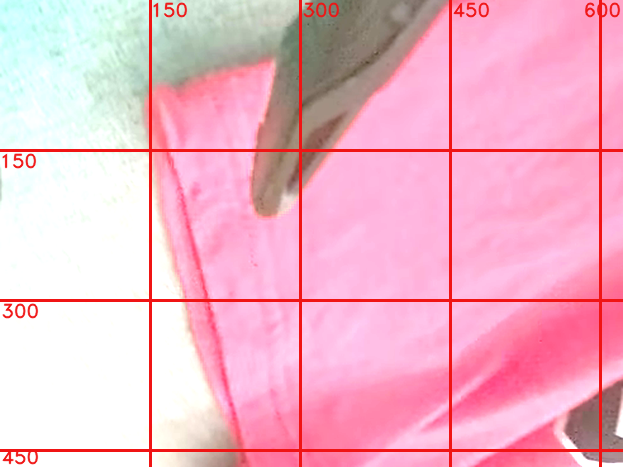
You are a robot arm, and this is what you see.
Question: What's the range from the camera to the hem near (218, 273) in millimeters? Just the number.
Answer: 154

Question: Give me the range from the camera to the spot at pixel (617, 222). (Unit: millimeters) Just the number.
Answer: 182

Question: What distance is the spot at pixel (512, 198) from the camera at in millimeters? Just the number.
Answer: 169

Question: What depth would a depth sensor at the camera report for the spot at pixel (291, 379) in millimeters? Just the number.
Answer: 183

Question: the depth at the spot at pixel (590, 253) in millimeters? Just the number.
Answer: 189

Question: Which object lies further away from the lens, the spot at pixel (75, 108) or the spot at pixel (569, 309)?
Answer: spot at pixel (569, 309)

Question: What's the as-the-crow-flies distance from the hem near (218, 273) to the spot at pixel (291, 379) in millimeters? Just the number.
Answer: 46

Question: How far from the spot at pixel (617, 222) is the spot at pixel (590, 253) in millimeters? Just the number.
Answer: 11

